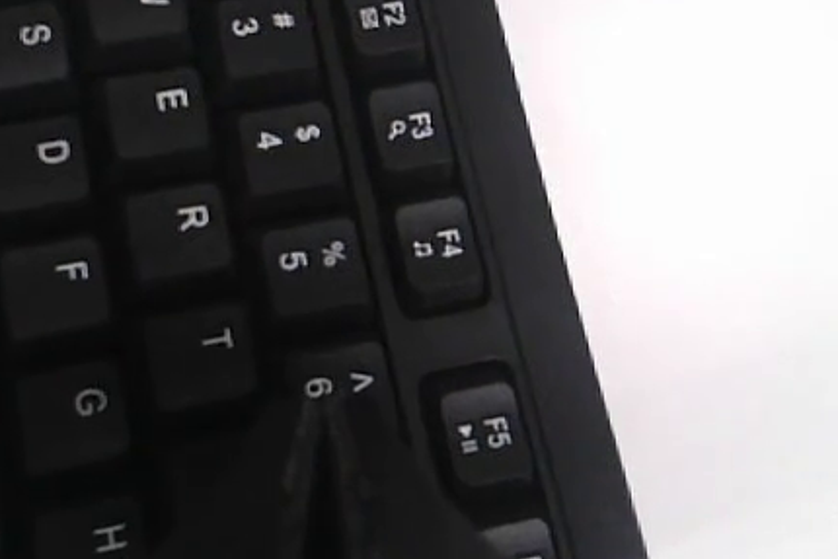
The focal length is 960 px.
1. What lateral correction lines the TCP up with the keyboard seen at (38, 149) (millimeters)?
Approximately 42 millimeters left.
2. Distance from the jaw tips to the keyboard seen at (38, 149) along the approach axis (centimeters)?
4.1 centimeters more.
